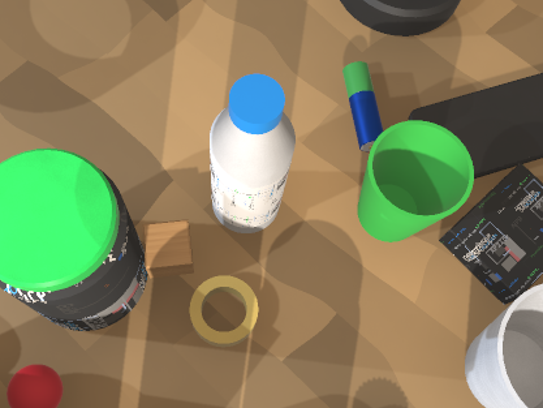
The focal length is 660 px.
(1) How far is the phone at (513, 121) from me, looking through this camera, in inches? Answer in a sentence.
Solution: From the viewpoint of this photo, the phone at (513, 121) is 21.2 in away.
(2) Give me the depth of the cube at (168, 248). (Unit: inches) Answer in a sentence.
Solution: From the lens, the cube at (168, 248) is about 18.1 in away.
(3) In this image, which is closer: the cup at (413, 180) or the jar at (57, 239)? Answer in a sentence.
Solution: Looking at the cup at (413, 180) and the jar at (57, 239), what sits nearer the lens is the jar.
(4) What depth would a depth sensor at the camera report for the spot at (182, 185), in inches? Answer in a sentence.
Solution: The distance from the camera to the spot at (182, 185) is 20.0 in.
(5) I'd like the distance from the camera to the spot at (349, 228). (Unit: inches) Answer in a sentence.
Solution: From the viewpoint of this photo, the spot at (349, 228) is 20.0 in away.
